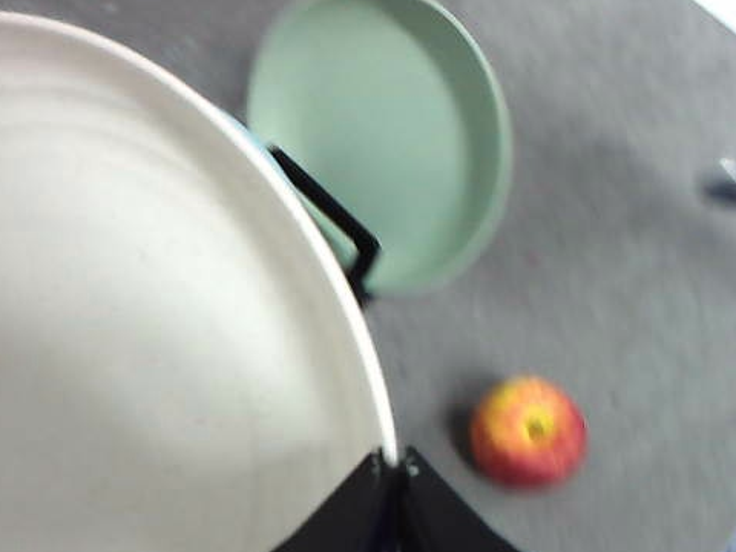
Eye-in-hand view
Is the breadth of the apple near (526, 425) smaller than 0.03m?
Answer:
no
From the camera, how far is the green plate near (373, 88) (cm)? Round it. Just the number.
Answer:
45
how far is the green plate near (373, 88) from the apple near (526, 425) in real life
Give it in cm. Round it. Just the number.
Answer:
23
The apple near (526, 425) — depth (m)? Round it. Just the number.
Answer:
0.43
